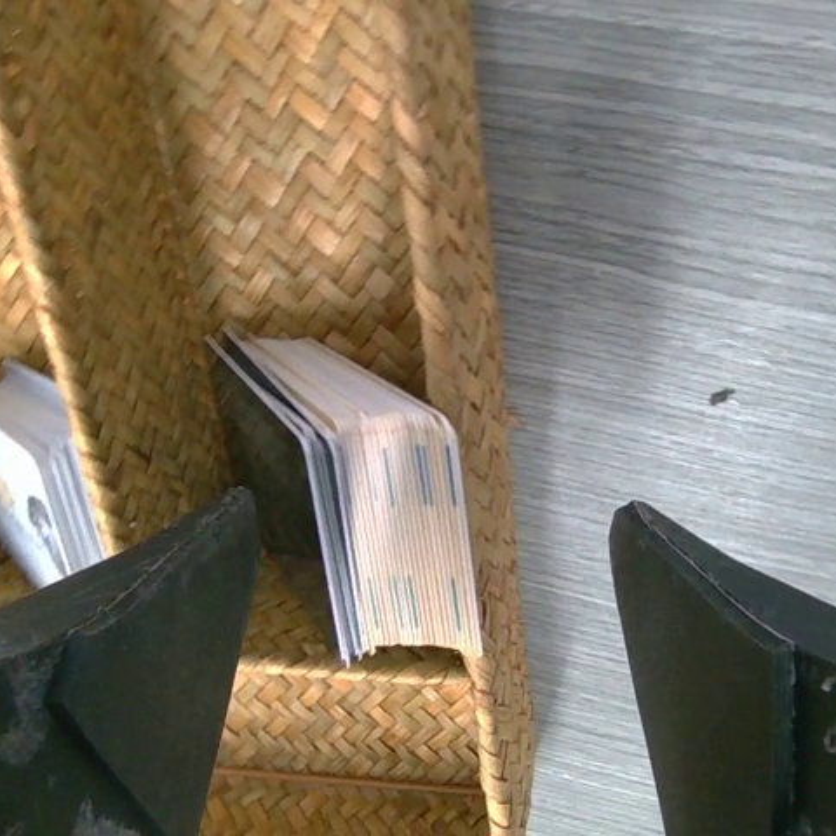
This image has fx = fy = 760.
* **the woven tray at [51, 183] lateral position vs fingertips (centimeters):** 8 left
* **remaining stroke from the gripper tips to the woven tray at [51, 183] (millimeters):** 59
